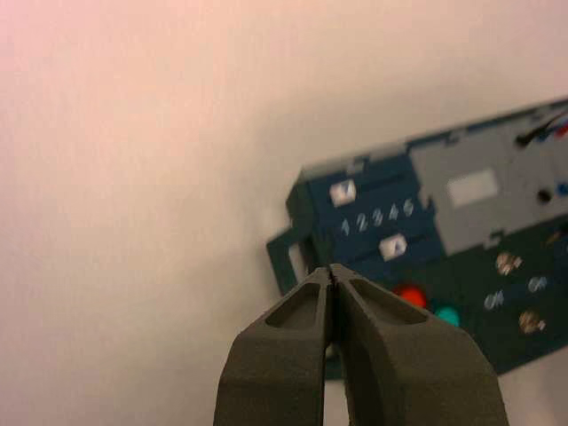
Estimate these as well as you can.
camera to the spot at (240,406) distance pls
Answer in a sentence.
Answer: That's 6.8 centimeters.
Which has more distance from the camera: the spot at (509,60) or the spot at (406,281)? Answer in a sentence.
Answer: My answer is the spot at (509,60).
Quick one: depth of the spot at (297,119)? Answer in a sentence.
Answer: I'd estimate 42.1 centimeters.
Looking at this photo, is the spot at (288,374) or the spot at (112,78) farther from where the picture was taken? Answer in a sentence.
Answer: It's the spot at (112,78).
How far away does the spot at (271,402) sit from the point where this was shot? Answer in a sentence.
Answer: It's about 6.8 centimeters away.
